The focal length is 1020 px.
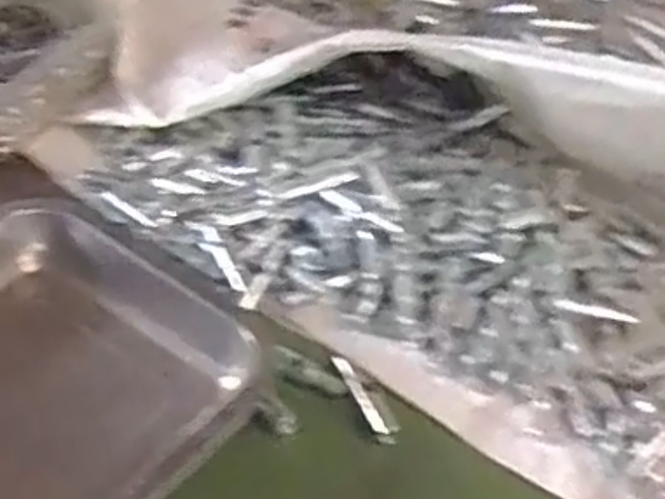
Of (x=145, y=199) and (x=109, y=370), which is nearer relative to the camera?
(x=109, y=370)

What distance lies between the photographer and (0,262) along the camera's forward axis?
0.53 meters

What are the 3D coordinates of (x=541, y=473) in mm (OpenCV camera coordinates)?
(100, 109, 525)

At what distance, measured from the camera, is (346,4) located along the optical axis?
879 mm

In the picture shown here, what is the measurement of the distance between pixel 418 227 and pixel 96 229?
0.18 meters

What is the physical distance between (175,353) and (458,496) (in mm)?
156

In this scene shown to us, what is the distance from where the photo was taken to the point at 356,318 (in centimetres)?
56.8

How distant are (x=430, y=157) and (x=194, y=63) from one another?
185 millimetres

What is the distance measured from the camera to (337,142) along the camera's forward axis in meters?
0.65

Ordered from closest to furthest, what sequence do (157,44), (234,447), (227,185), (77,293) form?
(234,447)
(77,293)
(227,185)
(157,44)

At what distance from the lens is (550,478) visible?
1.714 ft

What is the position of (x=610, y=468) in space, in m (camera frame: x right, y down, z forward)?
(0.133, 0.106, 0.531)

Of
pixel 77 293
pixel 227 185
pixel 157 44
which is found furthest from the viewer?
pixel 157 44

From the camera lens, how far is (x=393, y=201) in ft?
1.99

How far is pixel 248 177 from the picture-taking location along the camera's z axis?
2.021 ft

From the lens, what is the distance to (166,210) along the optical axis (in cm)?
60.7

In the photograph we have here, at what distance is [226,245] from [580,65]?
21.3 centimetres

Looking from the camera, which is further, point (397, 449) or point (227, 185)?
point (227, 185)

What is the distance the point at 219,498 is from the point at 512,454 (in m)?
0.15

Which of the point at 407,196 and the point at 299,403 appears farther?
the point at 407,196

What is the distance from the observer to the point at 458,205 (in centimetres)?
60.8

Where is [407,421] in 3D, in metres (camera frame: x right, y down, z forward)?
(0.036, 0.086, 0.528)
